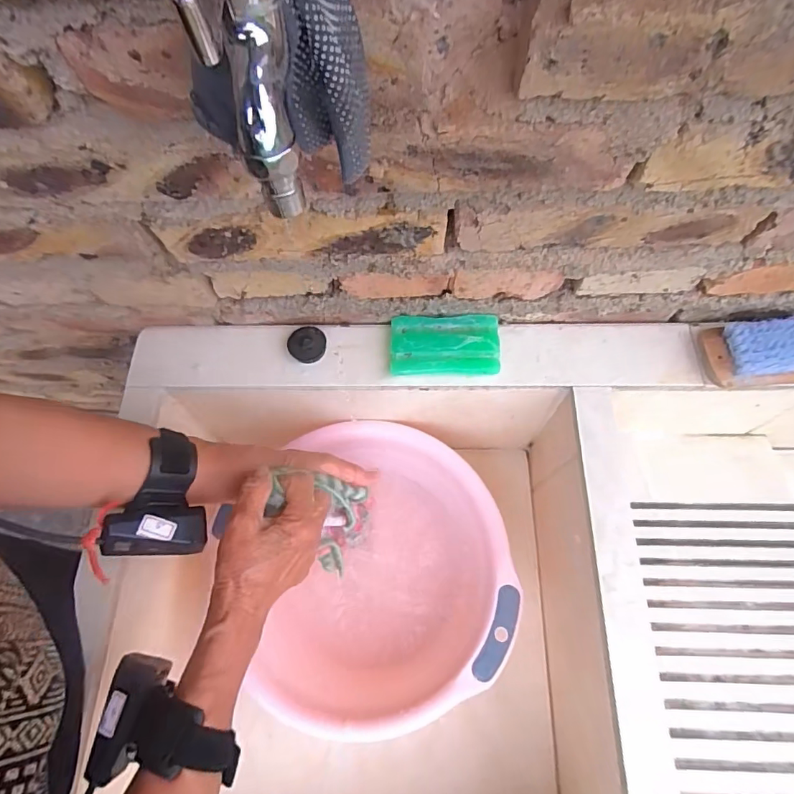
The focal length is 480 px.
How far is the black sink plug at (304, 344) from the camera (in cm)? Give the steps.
Edge pixels: (286, 344), (326, 344)
Actual span ≈ 4.0 cm
Span in pixels = 326 − 286 = 40 px
Depth = focal length × actual span ÷ span in pixels = 480 × 4.0 ÷ 40 = 48.0 cm
